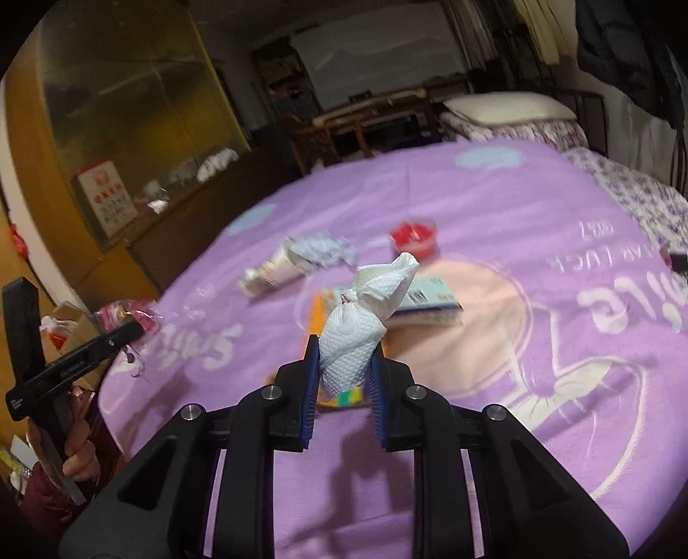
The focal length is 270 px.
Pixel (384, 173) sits 550 mm from the camera.
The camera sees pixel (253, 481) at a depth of 42 mm.
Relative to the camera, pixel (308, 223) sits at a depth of 471 mm.
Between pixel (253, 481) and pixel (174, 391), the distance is 305 mm.
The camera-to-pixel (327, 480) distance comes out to 140 mm.
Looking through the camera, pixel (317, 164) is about 1355 mm away.
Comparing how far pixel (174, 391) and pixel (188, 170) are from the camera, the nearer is pixel (174, 391).
